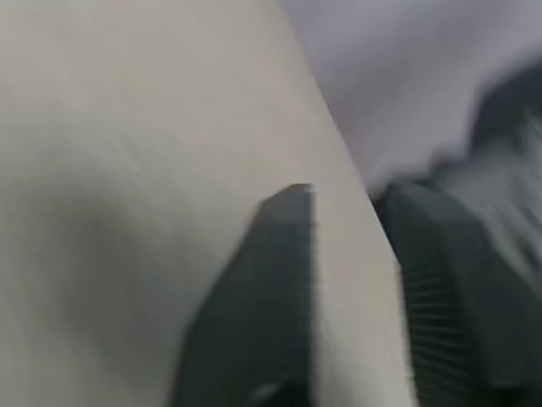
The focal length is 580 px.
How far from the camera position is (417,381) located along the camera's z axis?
0.08 meters

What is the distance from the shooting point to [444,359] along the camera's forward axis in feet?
0.23

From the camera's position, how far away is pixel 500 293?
0.231 ft

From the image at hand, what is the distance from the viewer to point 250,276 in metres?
0.07

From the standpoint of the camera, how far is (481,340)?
0.210 feet

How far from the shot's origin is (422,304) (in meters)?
0.08
